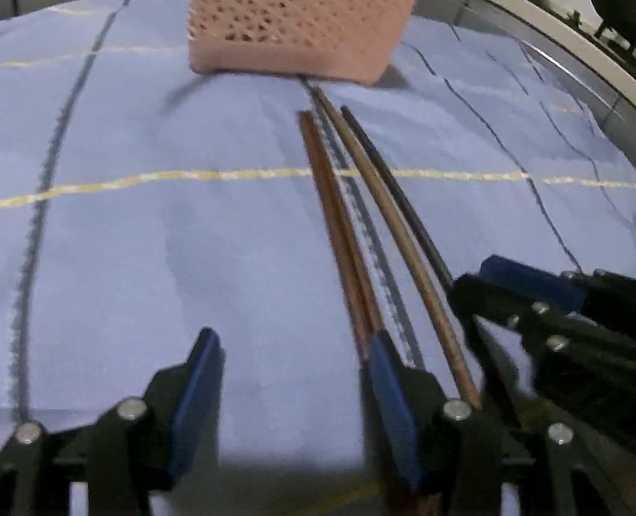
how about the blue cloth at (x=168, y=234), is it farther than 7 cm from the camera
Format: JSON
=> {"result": true}
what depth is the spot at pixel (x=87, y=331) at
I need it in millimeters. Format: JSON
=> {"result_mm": 116}
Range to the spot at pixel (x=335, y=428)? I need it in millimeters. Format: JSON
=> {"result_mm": 128}
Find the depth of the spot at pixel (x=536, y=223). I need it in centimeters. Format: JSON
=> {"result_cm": 23.5}
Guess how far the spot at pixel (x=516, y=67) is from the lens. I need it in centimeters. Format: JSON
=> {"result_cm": 46.8}
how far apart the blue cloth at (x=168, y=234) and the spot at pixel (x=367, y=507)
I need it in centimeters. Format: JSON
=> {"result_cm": 13.9}
